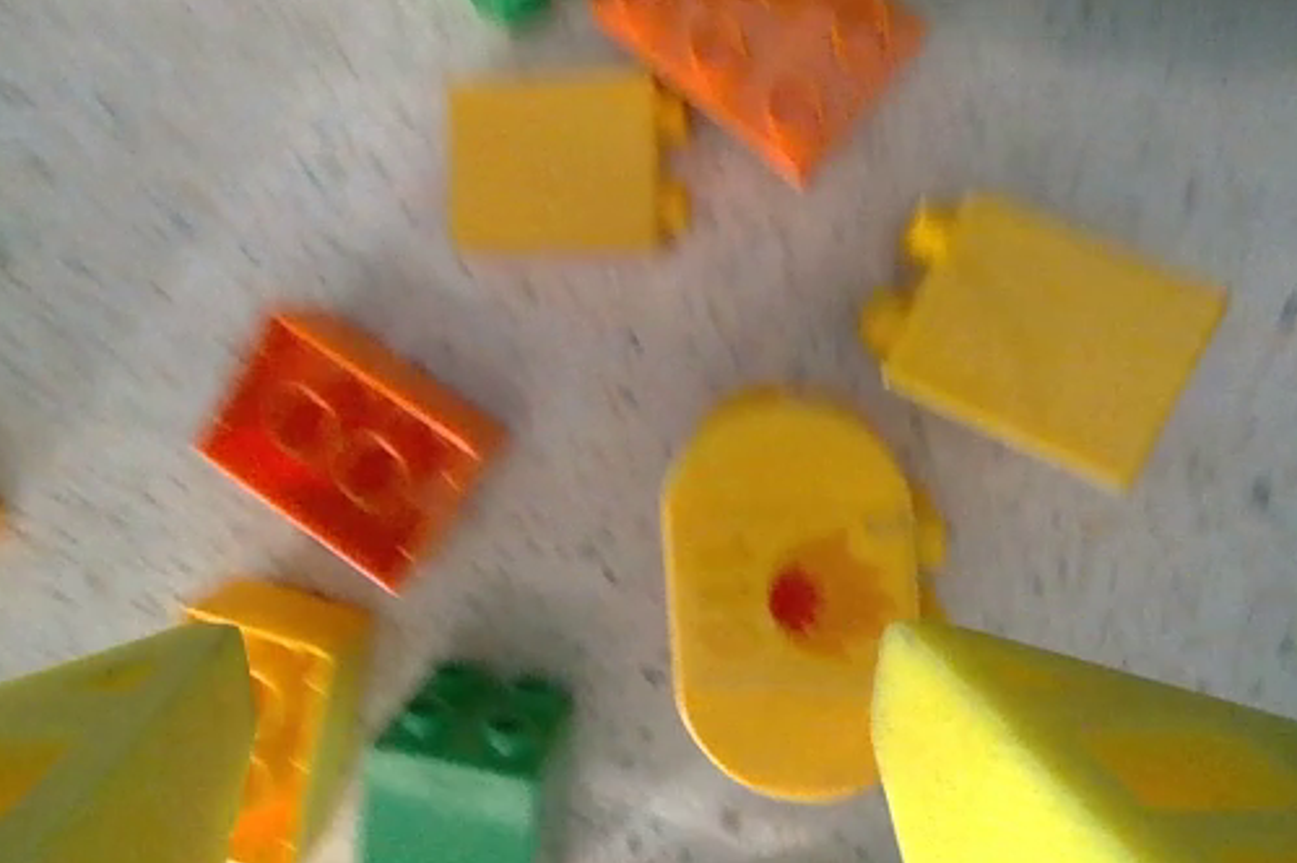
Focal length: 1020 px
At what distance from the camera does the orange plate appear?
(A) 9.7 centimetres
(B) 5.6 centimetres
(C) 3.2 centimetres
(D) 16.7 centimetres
D
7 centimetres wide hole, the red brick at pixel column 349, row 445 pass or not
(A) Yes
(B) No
A
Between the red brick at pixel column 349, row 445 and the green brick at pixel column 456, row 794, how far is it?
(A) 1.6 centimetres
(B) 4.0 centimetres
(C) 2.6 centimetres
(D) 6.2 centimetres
D
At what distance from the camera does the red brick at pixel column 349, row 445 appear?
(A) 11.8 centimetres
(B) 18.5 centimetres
B
